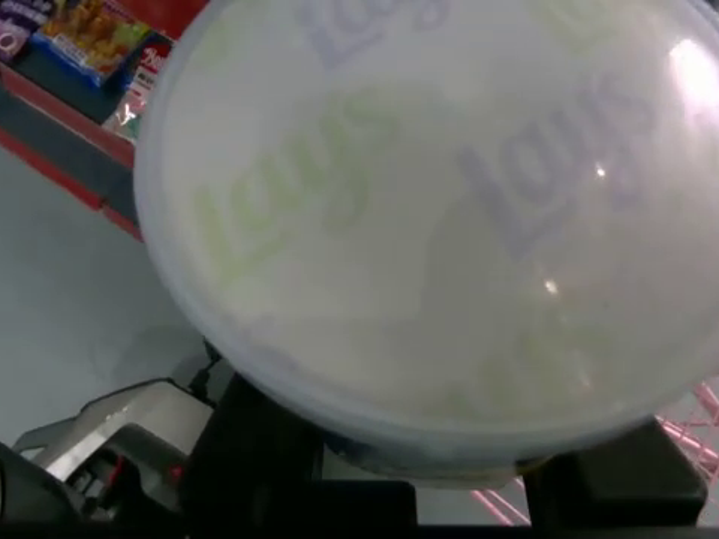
Input: Given the point at (60,81) and the point at (54,219), return the one farther from the camera.
Output: The point at (54,219).
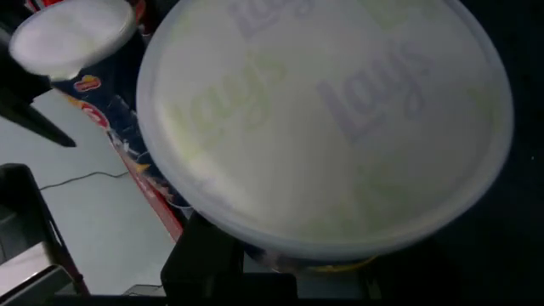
Input: Given the point at (529,235) and the point at (87,143), return the one farther from the camera.
Output: The point at (87,143).
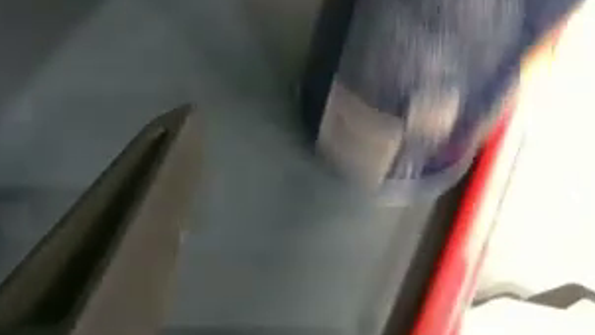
Input: Given the point at (217,44) and the point at (473,103), return the one farther from the camera.
Output: The point at (217,44).
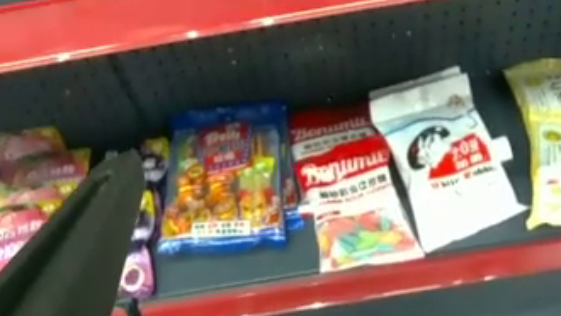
Input: Given the point at (538,279) and the point at (109,16), return the one farther from the camera.
Output: The point at (538,279).
